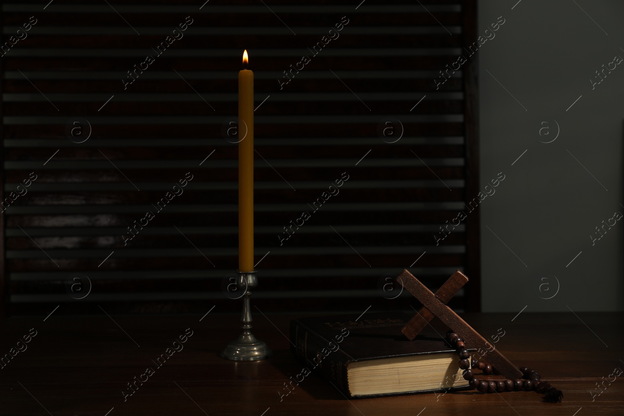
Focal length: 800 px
Input: What is the depth value of the closed book located at (375, 355), in m?
Output: Depth: 0.825 metres.
Input: What is the depth value of the wooden cross located at (450, 318), in m?
Output: Depth: 0.870 metres.
Input: What is the depth value of the silver candlestick holder located at (246, 337), in m?
Output: Depth: 0.980 metres.
Input: What is the depth value of the lit candle located at (246, 168), in m?
Output: Depth: 0.942 metres.
Input: What is the depth value of the surface at (239, 357), in m?
Output: Depth: 0.961 metres.
Input: What is the depth value of the surface at (427, 357), in m?
Output: Depth: 0.845 metres.
Input: From where this photo was taken, how far away is the surface at (426, 306), in m?
Output: I'd estimate 0.879 metres.
